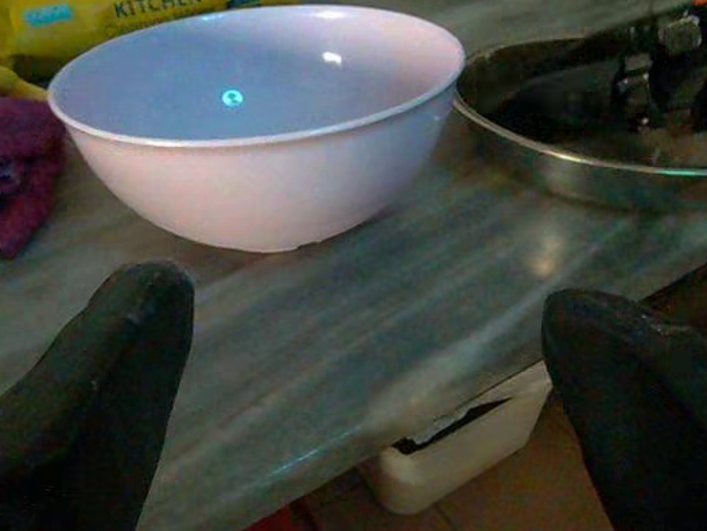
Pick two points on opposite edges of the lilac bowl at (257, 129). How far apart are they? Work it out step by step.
Physical span ≈ 11.3 cm
Edges: (66, 129), (441, 129)
Span in pixels = 441 - 66 = 375 px
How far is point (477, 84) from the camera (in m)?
0.275
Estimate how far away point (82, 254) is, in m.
0.217
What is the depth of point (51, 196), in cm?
24.4
